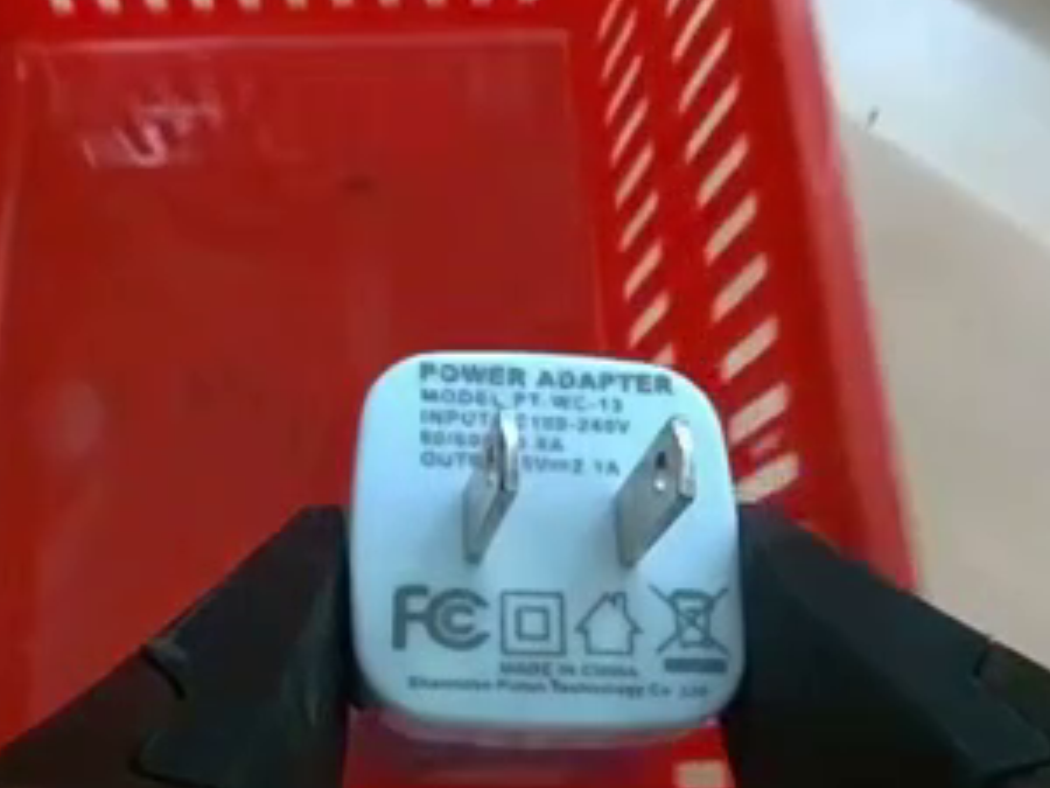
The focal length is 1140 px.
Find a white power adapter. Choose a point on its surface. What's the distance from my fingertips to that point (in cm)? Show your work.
Where the fingertips would meet: pixel (555, 565), depth ~ 10.9 cm
White power adapter: pixel (537, 555), depth ~ 9.3 cm
Ahead = object depth - fingertip depth = 9.3 - 10.9 = -1.6 cm
Right of the fingertips ~ -0.3 cm
Down from the fingertips ~ -0.4 cm
Distance = sqrt(ahead**2 + right**2 + down**2) = sqrt((-1.6)**2 + (-0.3)**2 + (-0.4)**2) = 1.7 cm
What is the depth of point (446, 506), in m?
0.094
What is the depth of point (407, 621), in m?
0.090
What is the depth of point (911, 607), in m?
0.083
